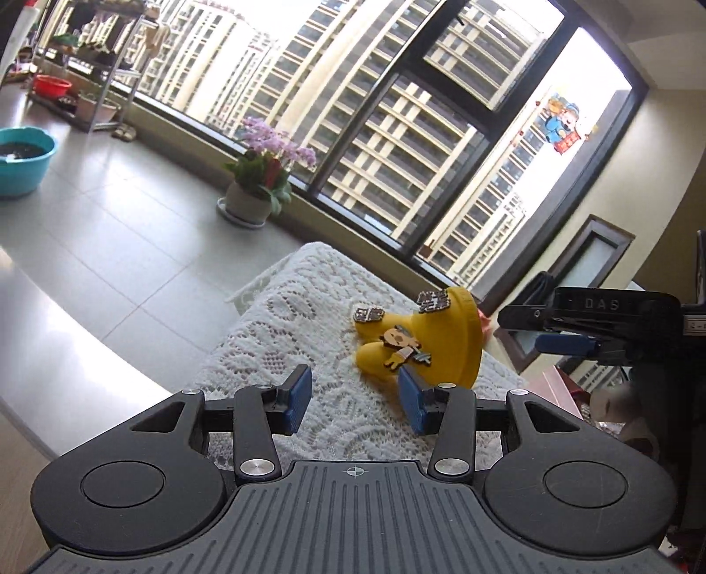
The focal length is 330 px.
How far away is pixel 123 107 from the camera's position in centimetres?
149.2

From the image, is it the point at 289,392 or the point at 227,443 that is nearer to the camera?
the point at 289,392

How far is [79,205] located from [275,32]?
57.62 inches

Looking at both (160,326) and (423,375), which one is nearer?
(423,375)

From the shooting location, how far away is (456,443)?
0.228 feet

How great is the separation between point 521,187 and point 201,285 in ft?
6.107

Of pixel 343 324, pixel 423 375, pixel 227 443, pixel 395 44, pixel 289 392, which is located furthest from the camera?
pixel 395 44

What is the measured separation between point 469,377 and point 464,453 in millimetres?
190

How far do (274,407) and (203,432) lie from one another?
2.4cm

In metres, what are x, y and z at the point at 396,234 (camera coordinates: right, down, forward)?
(0.261, -0.346, 2.013)

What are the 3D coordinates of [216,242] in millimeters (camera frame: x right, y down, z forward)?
(-589, -204, 1323)

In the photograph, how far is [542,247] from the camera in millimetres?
1874

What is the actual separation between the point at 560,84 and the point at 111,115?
2.827m

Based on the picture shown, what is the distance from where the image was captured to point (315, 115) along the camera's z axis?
1.722 meters

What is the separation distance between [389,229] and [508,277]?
84.8 cm

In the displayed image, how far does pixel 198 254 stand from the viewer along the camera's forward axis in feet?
3.870

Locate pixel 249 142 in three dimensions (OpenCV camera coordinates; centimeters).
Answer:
(-49.4, -70.0, 140.2)

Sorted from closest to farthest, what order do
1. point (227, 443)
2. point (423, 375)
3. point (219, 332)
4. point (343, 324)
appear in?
1. point (227, 443)
2. point (423, 375)
3. point (343, 324)
4. point (219, 332)

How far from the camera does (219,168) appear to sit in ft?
5.569

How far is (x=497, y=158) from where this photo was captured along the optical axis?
174.0cm

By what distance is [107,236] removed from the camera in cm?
91.7

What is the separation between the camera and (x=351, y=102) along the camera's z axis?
1.673m

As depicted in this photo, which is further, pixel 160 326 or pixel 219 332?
pixel 219 332
